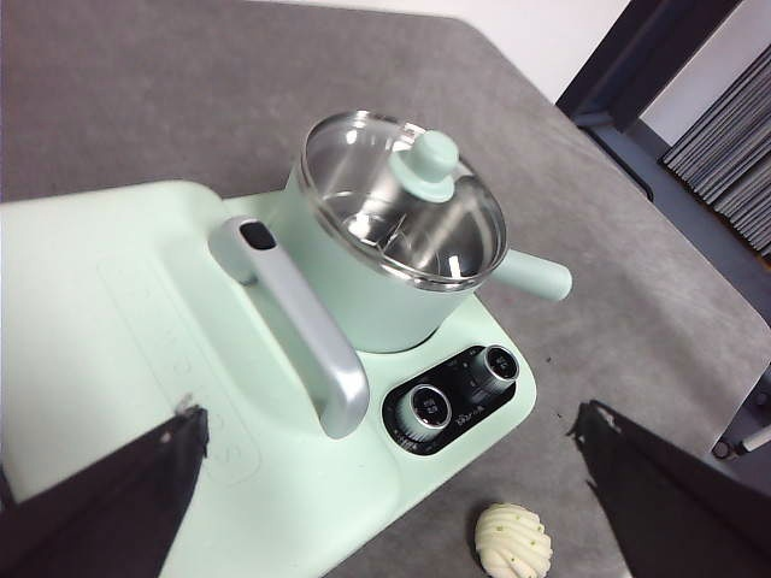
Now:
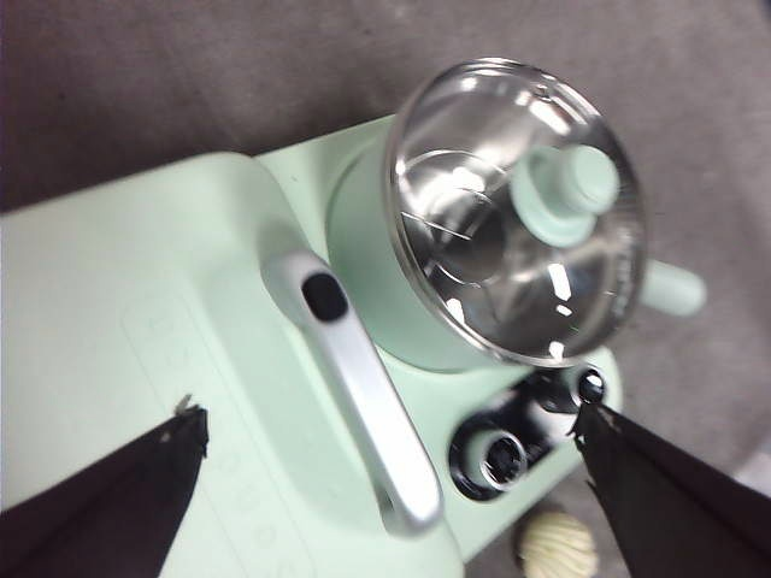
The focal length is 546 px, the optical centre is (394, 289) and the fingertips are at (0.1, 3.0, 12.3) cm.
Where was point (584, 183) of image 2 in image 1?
[435, 149]
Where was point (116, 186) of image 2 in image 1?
[98, 193]
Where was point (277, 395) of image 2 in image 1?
[224, 327]
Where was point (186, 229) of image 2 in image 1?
[150, 219]
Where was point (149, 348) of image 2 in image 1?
[119, 287]
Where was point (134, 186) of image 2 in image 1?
[112, 194]
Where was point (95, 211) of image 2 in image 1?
[82, 208]
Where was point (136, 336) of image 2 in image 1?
[109, 279]
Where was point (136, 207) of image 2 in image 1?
[114, 207]
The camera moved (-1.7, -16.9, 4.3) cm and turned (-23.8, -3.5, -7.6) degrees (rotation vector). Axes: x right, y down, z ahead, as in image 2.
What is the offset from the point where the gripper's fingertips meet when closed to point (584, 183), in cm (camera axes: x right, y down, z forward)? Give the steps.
Match in image 1: (435, 149)
Lens distortion: small
With the camera's turn undone = (435, 149) rotated by (23.8, 3.5, 7.6) degrees = (523, -131)
Parallax in y = -131 - 183 = -314 px
Pixels from centre = -131 - 289 = -420 px
Depth = (focal length * move down - pixels from centre * move ahead) / parallax = (546 * (-16.9) - (-420) * 4.3) / (-314) = (-9227.4 - (-1806)) / (-314) = -7421.4 / (-314) = 23.6 cm
Right of the camera = (x - centre x) * depth / focal length = (584 - 394) * 23.6 / 546 = 8.2 cm
Down from the camera = (y - centre y) * depth / focal length = (183 - 289) * 23.6 / 546 = -4.6 cm
Offset = (right, down, depth) - fingertips = (8.2, -4.6, 23.6) - (0.1, 3.0, 12.3) = (8.1, -7.6, 11.3) cm
If I closed now, would that point be between the fingertips? no
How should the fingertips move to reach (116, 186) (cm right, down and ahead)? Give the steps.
Match in image 1: (98, 193)
Lens distortion: small
With the camera's turn undone = (98, 193) rotated by (23.8, 3.5, 7.6) degrees = (121, -114)
Parallax in y = -114 - 186 = -300 px
Pixels from centre = -114 - 289 = -403 px
Depth = (focal length * move down - pixels from centre * move ahead) / parallax = (546 * (-16.9) - (-403) * 4.3) / (-300) = (-9227.4 - (-1732.9)) / (-300) = -7494.5 / (-300) = 25.0 cm
Right of the camera = (x - centre x) * depth / focal length = (116 - 394) * 25.0 / 546 = -12.7 cm
Down from the camera = (y - centre y) * depth / focal length = (186 - 289) * 25.0 / 546 = -4.7 cm
Offset = (right, down, depth) - fingertips = (-12.7, -4.7, 25.0) - (0.1, 3.0, 12.3) = (-12.8, -7.7, 12.7) cm
If I closed now, would that point be between the fingertips? no
